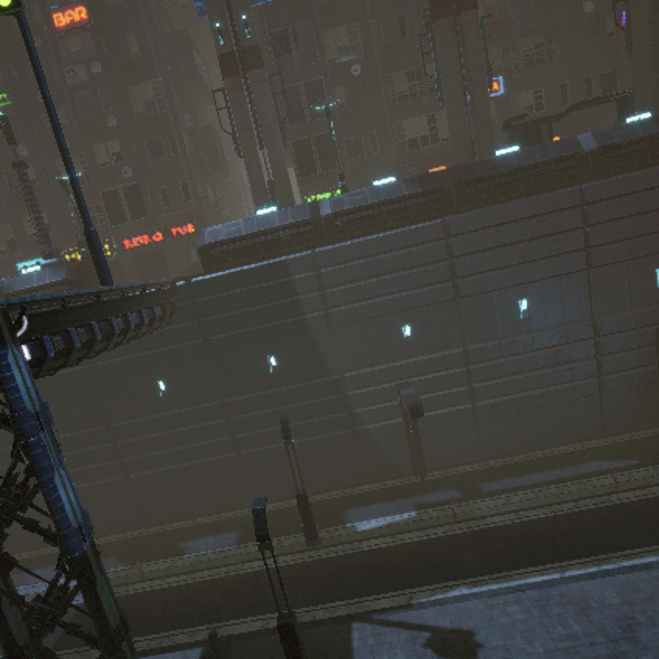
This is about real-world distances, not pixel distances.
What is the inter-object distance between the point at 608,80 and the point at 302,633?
35671 mm

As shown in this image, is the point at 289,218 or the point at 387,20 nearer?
the point at 289,218

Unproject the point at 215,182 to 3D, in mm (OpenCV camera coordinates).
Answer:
(-9050, -11264, 40289)

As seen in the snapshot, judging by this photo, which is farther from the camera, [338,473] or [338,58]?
[338,58]

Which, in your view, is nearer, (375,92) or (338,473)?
(338,473)

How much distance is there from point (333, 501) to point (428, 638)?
1020cm

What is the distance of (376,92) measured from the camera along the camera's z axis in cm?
3311

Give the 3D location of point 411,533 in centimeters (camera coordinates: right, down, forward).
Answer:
(332, 842, 1966)

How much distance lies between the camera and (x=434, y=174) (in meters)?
23.9

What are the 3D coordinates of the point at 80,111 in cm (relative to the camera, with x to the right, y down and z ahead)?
(-1548, -1328, 3195)

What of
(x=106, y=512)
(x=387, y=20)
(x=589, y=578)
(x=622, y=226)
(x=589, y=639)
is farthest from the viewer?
(x=387, y=20)

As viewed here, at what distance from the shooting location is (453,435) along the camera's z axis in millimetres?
24648

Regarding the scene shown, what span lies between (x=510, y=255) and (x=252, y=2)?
18347 mm

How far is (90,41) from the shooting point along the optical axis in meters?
31.5

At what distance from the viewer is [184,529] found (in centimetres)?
2414

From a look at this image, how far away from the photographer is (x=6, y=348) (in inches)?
426

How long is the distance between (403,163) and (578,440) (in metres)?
19.7

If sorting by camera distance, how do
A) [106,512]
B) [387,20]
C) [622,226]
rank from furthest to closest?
[387,20]
[106,512]
[622,226]

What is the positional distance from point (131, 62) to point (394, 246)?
22.0 m

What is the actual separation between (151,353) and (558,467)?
1986cm

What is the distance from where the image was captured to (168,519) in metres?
25.3

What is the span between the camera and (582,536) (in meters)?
17.3

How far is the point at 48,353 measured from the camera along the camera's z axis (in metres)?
12.2
